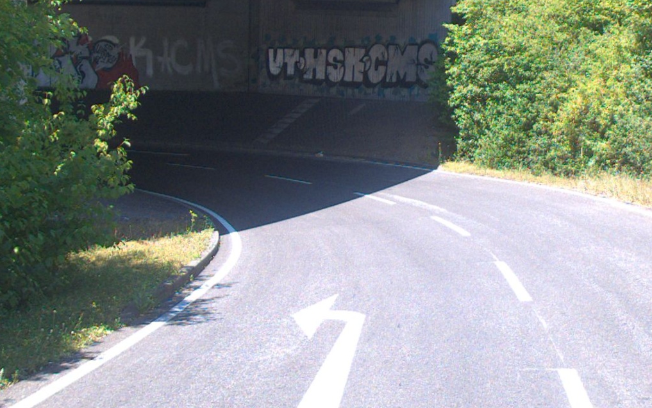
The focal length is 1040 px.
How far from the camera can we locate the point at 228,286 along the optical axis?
1176 cm

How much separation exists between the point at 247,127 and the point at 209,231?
24.3m

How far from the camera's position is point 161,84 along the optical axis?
47.1m

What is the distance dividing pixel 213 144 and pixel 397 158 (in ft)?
32.4

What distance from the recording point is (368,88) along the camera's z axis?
4069 centimetres

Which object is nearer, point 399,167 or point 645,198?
point 645,198

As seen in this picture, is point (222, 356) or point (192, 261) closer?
point (222, 356)

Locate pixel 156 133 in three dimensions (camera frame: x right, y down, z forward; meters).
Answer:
(-6.91, -2.75, 43.11)

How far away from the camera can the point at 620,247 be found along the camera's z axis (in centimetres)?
1402

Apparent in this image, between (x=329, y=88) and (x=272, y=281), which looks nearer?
(x=272, y=281)

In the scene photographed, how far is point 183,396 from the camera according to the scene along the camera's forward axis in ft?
22.1

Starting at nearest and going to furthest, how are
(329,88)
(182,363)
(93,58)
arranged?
(182,363) < (329,88) < (93,58)

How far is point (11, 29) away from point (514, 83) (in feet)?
68.7

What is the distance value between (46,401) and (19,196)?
2.54 metres

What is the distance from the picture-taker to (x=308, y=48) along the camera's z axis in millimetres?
43074

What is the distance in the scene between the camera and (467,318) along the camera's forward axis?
362 inches

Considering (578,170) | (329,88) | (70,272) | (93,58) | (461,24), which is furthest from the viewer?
(93,58)

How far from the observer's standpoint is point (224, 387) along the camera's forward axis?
683 cm

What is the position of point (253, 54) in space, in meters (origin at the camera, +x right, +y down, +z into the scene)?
(-3.16, -6.22, 45.39)

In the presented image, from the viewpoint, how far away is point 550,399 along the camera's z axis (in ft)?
20.8

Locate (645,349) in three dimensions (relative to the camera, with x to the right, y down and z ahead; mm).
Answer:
(2431, 1055, 7765)

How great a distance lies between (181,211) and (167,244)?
264 inches

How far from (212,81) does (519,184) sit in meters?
23.8
